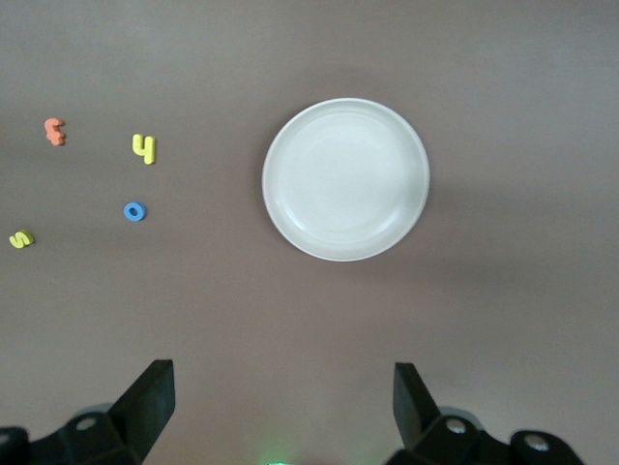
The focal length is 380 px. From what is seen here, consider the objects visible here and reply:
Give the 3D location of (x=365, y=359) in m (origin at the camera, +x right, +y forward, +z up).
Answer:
(0.080, 0.559, -0.188)

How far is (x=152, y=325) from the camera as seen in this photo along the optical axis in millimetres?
543

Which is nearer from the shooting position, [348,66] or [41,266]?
[348,66]

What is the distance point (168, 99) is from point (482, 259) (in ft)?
1.471

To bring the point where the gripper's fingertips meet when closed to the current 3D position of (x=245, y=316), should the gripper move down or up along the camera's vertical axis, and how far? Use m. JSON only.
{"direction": "down", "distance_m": 0.058}

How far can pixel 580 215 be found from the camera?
484 millimetres

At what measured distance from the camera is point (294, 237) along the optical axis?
0.477m

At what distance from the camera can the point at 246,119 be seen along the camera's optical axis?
0.448 metres

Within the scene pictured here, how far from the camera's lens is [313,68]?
16.87 inches

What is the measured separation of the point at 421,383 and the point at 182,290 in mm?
451

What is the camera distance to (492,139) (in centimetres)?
45.3

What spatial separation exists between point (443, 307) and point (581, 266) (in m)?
0.194

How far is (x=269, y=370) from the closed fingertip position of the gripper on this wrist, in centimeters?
43.2

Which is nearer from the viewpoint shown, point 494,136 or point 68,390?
point 494,136

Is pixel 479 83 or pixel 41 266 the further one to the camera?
pixel 41 266

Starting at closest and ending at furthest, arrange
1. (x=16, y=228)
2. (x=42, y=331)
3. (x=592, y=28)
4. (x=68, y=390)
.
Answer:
(x=592, y=28) → (x=16, y=228) → (x=42, y=331) → (x=68, y=390)

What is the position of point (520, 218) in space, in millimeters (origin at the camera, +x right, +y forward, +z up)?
(273, 486, 20)

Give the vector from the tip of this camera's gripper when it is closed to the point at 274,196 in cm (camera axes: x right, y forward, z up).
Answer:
(-3.6, 29.7, 10.6)

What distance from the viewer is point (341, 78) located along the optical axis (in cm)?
43.2

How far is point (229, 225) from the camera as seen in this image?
1.613 feet

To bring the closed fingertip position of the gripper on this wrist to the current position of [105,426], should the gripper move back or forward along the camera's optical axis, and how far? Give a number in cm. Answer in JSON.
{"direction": "back", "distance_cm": 5.7}

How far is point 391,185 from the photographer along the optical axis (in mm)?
467

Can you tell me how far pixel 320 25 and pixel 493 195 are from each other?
0.294m

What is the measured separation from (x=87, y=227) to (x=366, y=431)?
520mm

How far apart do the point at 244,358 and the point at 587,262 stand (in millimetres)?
503

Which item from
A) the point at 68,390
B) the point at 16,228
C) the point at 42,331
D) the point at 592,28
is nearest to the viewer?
the point at 592,28

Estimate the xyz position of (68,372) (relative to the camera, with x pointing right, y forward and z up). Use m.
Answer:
(-0.376, 0.571, -0.213)
